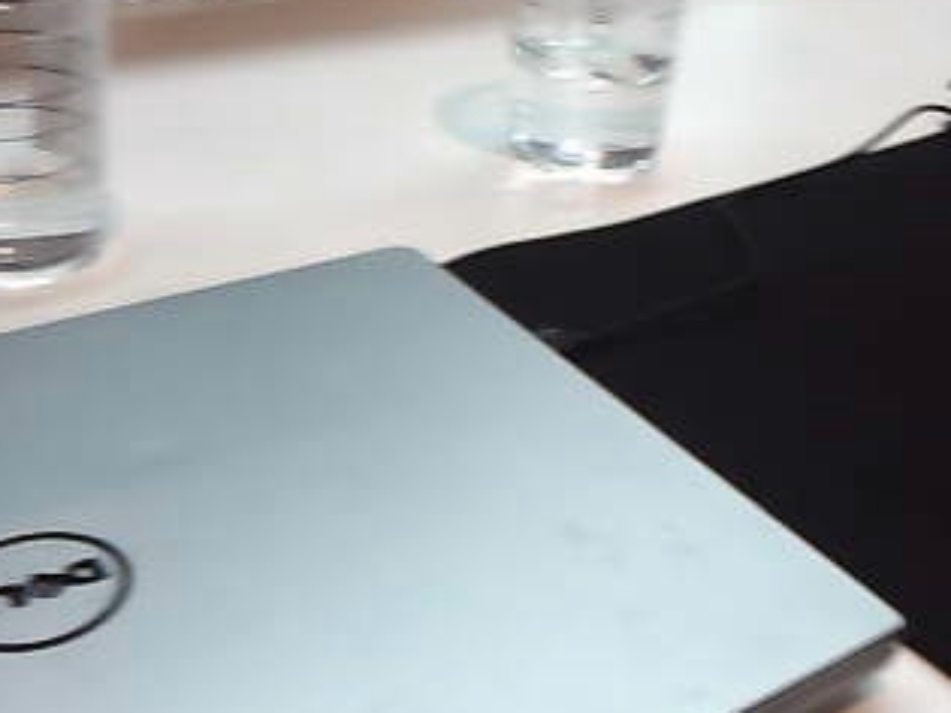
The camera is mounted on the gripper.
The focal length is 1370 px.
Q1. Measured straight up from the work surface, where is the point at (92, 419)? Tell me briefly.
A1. The point at (92, 419) is 0.8 in above the work surface.

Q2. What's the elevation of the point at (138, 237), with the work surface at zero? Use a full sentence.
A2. Relative to the work surface, the height of the point at (138, 237) is 0.0 in.

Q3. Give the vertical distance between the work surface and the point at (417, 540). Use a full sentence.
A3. Relative to the work surface, the height of the point at (417, 540) is 0.8 in.

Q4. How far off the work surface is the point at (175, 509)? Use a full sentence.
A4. Measured up from the work surface, the point at (175, 509) is at 0.8 in.

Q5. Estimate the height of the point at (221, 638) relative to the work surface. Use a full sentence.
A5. Measured up from the work surface, the point at (221, 638) is at 0.8 in.

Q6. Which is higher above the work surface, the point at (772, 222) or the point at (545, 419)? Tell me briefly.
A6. The one that's higher is the point at (545, 419).

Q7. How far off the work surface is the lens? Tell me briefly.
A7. The lens's height over the work surface is 8.9 in.

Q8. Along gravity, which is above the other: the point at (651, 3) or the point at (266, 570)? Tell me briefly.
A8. The one that's higher is the point at (651, 3).

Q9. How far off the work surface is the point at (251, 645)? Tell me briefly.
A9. The point at (251, 645) is 0.8 in above the work surface.

